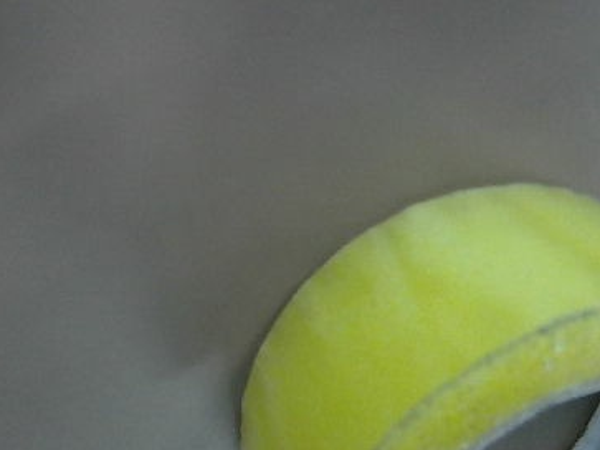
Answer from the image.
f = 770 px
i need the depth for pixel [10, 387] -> 15.4 cm
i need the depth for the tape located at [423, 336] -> 12.4 cm
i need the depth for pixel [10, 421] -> 15.8 cm
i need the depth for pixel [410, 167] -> 15.8 cm
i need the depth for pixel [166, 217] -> 14.9 cm
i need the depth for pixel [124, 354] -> 15.8 cm
